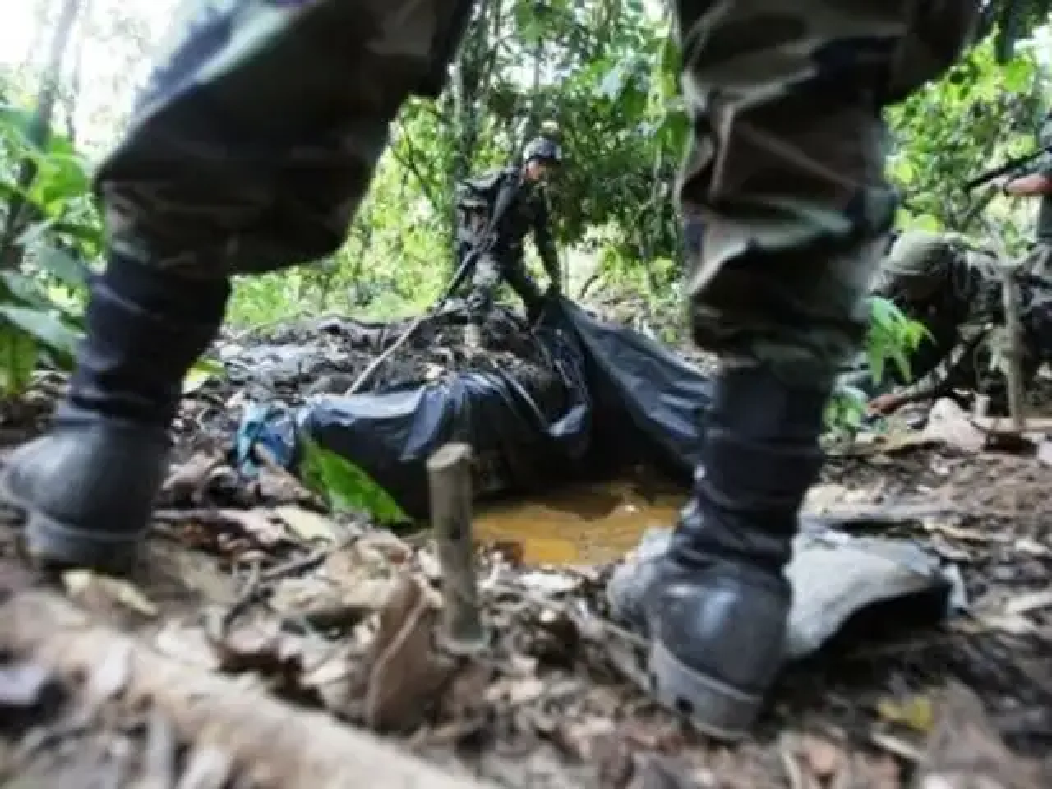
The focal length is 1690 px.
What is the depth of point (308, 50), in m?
2.889
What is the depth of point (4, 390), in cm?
344.7
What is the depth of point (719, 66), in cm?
296.5
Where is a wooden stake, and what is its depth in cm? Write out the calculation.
Pixel: (1010, 329)
Opposite edges: (985, 217), (1021, 431)
Size in pixels = sqrt((1021 - 985)**2 + (431 - 217)**2) = 217 px
True size ~ 63.0 cm
Depth = focal length * true size / size in pixels = 1690 * 63.0 / 217 = 490.6 cm
